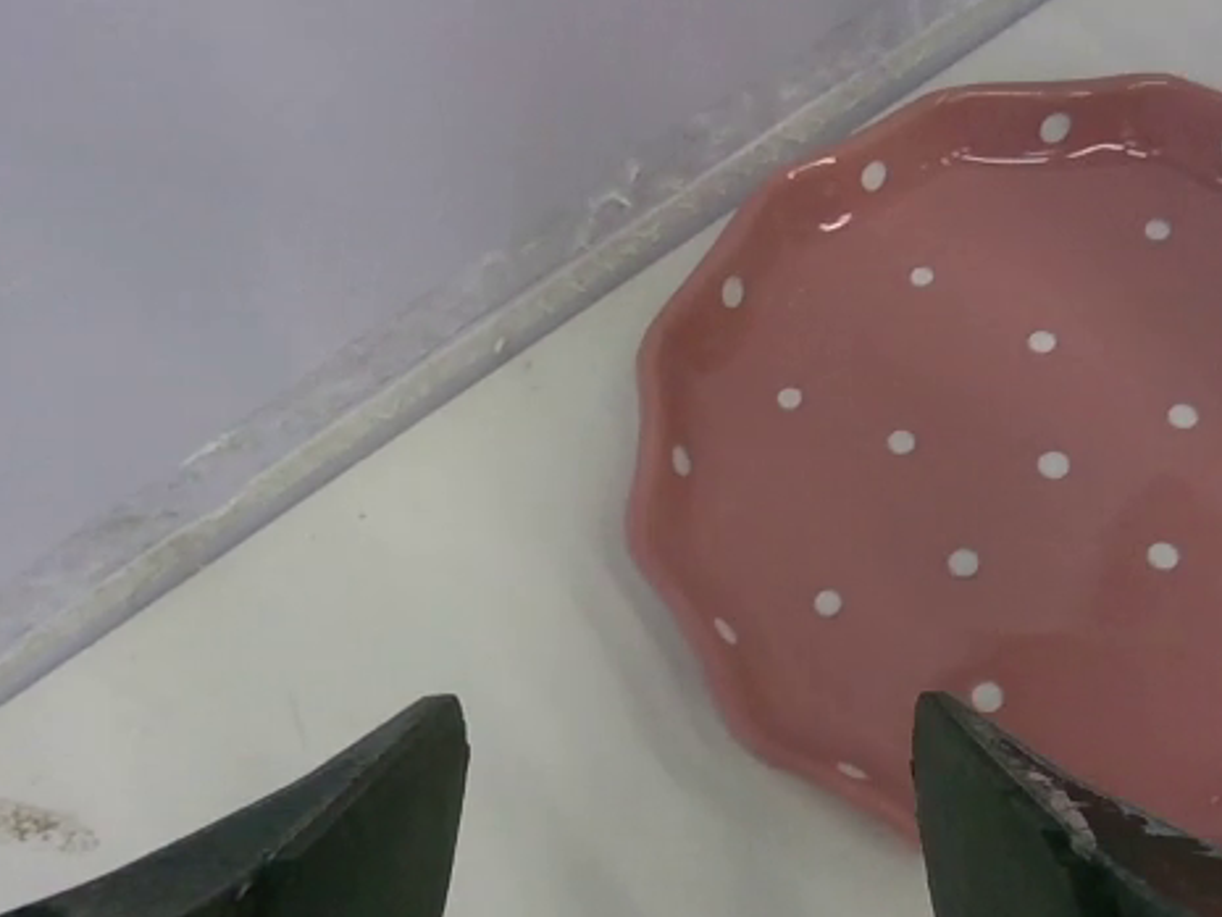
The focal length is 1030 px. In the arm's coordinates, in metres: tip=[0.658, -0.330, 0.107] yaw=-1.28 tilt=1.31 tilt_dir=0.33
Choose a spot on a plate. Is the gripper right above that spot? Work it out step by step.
Plate: pixel (1089, 408)
Going straight down, the gripper lands at: (745, 819)
Offset right in the image ≈ 0.083 m
Offset up in the image ≈ 0.088 m
Image right, in the arm's axes = (cos(yaw), sin(yaw)) = (cos(-1.28), sin(-1.28)) = (0.287, -0.958)
Image up, in the arm's axes = (-sin(yaw), cos(yaw)) = (0.958, 0.287)
Move = offset right × image right + offset up × image up = 0.083 × (0.287, -0.958) + 0.088 × (0.958, 0.287) = (0.108, -0.054) m
Goal = tip + move = (0.658, -0.330) + (0.108, -0.054) = (0.766, -0.384) m
Length of the move = √(0.108² + (-0.054)²) = 0.121 m
Lined up (within 0.02 m)? 0.121 ≥ 0.02, so no
